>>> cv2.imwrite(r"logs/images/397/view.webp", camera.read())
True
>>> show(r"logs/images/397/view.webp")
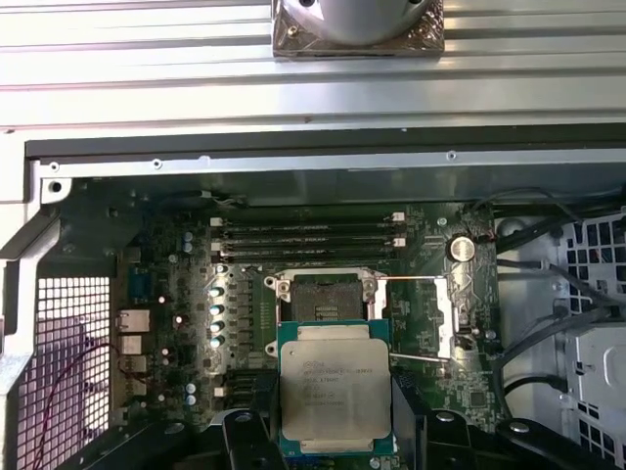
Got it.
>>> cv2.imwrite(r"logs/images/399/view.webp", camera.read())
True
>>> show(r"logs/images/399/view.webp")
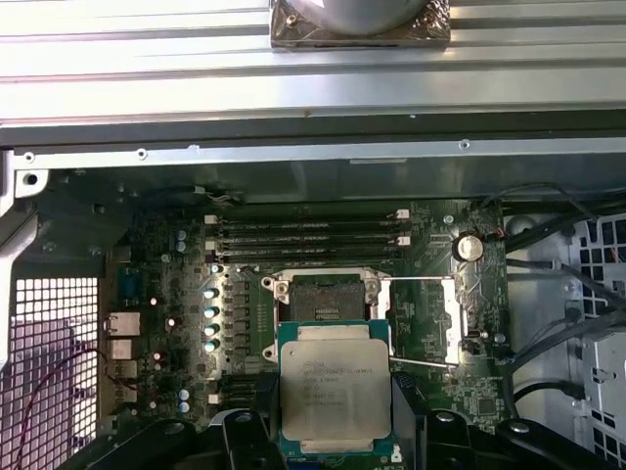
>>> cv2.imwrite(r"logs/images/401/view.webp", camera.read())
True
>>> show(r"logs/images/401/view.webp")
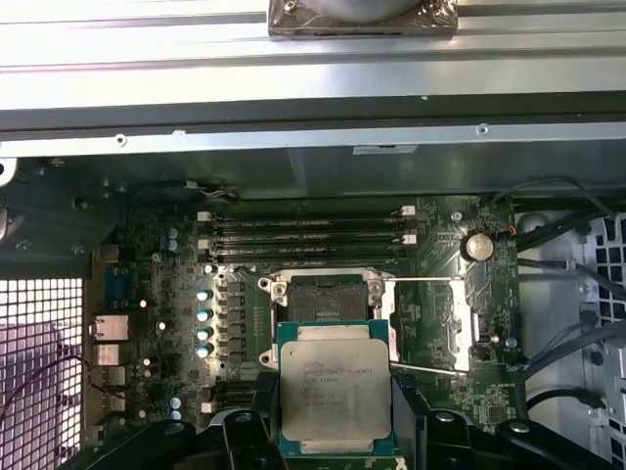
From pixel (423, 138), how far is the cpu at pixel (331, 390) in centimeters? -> 10.4 cm
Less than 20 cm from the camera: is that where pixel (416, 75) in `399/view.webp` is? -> No
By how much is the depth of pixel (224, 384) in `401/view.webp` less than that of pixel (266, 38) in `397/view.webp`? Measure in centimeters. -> 7.7 cm
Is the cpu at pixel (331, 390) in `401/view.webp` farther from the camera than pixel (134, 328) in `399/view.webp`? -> No
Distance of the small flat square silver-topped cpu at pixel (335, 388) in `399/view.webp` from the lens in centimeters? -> 15.3 cm
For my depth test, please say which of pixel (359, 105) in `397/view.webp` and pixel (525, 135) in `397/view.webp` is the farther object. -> Pixel (359, 105) in `397/view.webp`
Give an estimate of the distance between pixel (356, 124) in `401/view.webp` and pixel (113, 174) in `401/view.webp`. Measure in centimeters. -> 14.9 cm
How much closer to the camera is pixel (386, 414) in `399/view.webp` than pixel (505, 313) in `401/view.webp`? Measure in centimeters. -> 13.5 cm
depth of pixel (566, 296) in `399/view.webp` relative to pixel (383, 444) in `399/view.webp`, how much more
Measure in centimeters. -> 16.3 cm
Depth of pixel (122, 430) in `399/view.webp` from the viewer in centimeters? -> 28.5 cm
